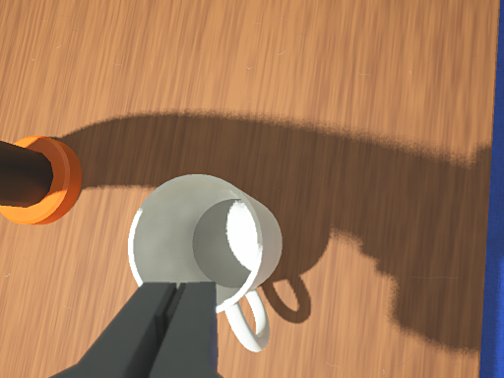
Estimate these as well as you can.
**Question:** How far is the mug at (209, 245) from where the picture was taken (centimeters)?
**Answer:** 30.5 centimetres

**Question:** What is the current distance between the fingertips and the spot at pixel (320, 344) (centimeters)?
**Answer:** 21.4 centimetres

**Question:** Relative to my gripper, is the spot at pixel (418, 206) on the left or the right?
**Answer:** right

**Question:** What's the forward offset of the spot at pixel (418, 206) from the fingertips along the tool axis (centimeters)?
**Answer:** 18.1 centimetres

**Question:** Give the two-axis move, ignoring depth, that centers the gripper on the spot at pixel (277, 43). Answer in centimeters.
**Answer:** right by 4.5 centimetres, then up by 13.1 centimetres

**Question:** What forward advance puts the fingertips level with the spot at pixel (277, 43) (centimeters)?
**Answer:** 25.6 centimetres

